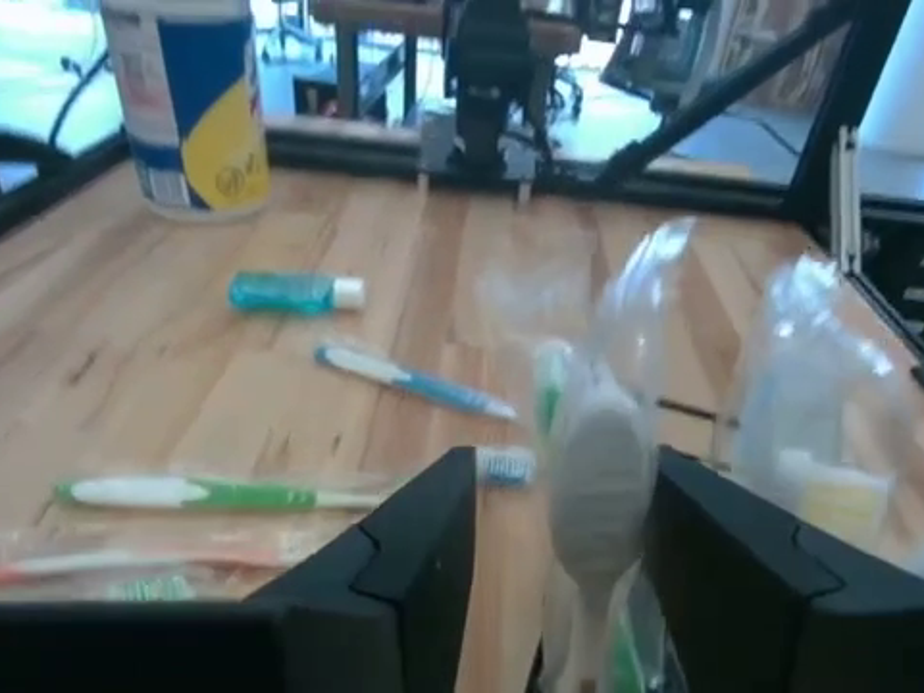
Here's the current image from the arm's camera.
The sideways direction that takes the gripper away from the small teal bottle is right.
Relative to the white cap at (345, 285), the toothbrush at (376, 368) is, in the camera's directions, 3 centimetres to the right, 6 centimetres down and 5 centimetres back.
